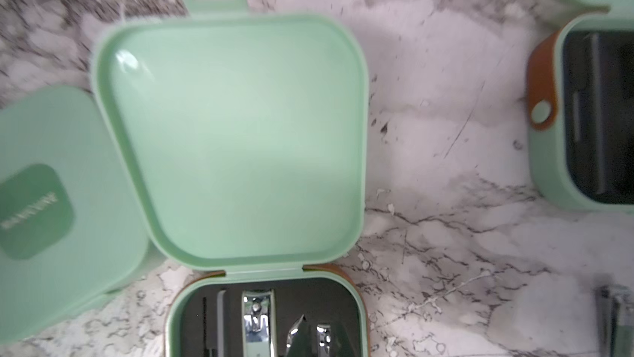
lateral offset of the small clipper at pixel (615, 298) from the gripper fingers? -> To be in line with the small clipper at pixel (615, 298), the fingertips should slide 0.173 metres right.
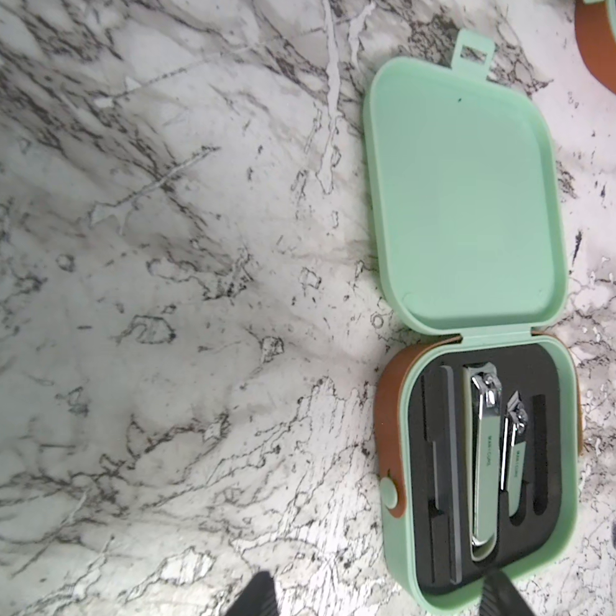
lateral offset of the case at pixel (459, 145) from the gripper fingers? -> To be in line with the case at pixel (459, 145), the fingertips should slide 0.041 metres right.
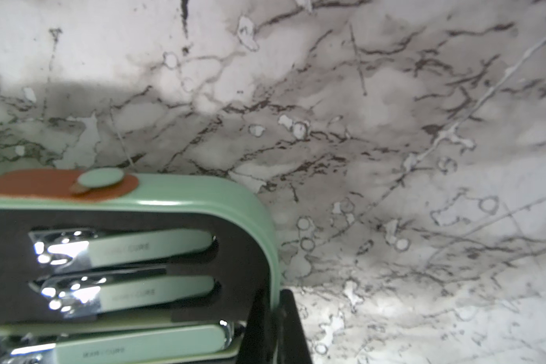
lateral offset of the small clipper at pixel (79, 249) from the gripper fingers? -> To be in line with the small clipper at pixel (79, 249), the fingertips should slide 0.059 metres left.
